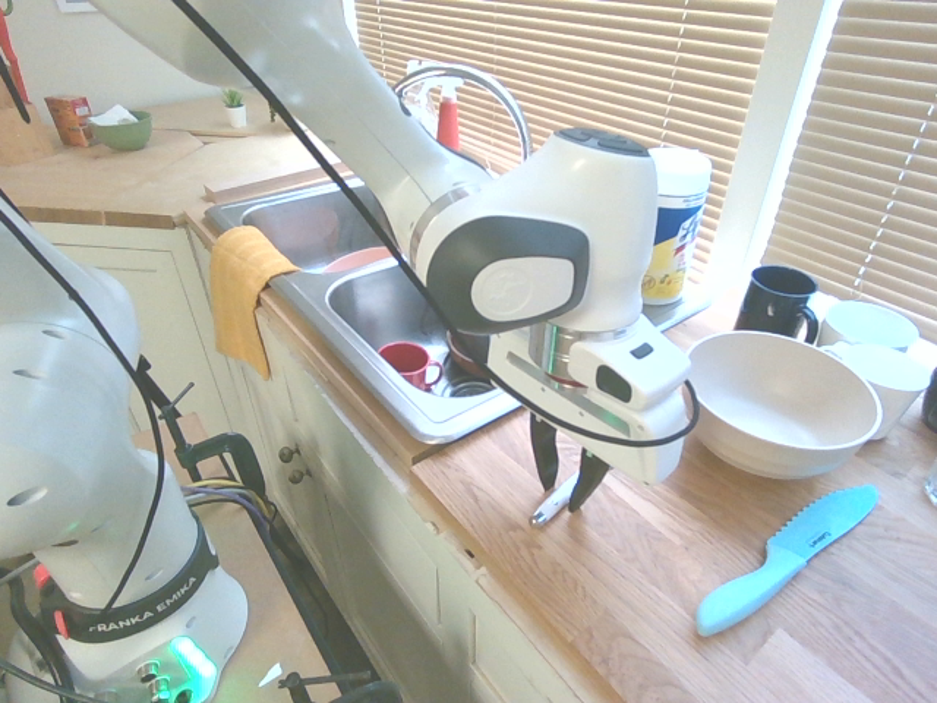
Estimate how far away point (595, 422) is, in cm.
47.5
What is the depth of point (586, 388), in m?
0.470
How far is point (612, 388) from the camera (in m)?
0.424
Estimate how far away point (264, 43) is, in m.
0.280
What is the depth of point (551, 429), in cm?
55.5
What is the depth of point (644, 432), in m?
0.425
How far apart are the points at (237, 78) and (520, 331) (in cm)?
30.1
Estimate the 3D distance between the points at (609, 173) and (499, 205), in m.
0.073
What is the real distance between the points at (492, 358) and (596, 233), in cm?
20.8
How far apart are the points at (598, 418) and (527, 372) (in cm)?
8.3
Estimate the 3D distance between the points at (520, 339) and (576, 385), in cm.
7.5
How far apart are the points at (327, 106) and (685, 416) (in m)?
0.342
